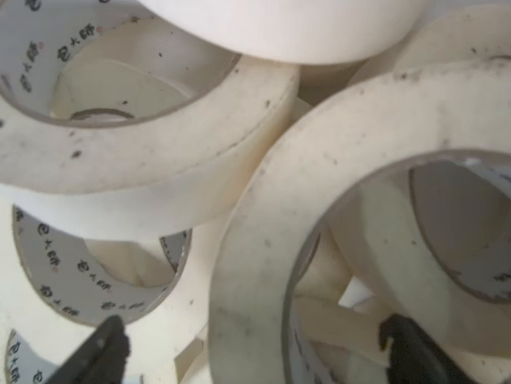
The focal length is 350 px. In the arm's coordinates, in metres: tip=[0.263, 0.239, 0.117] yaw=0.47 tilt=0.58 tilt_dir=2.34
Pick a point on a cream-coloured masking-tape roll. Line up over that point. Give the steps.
Cream-coloured masking-tape roll: pixel (93, 174)
Where the gripper would land: (260, 341)
Gap right in the image: about -0.038 m
Gap up in the image: about 0.043 m
Image right, in the arm's axes = (cos(yaw), sin(yaw)) = (cos(0.47), sin(0.47)) = (0.892, 0.453)
Image up, in the arm's axes = (-sin(yaw), cos(yaw)) = (-0.453, 0.892)
Move = gap right * image right + gap up * image up = -0.038 * (0.892, 0.453) + 0.043 * (-0.453, 0.892) = (-0.053, 0.021) m
Target = tip + move = (0.263, 0.239) + (-0.053, 0.021) = (0.210, 0.260) m
Distance to move = sqrt((-0.053)^2 + 0.021^2) = 0.057 m
Lined up before moving (within 0.02 m)? 0.057 >= 0.02, so no
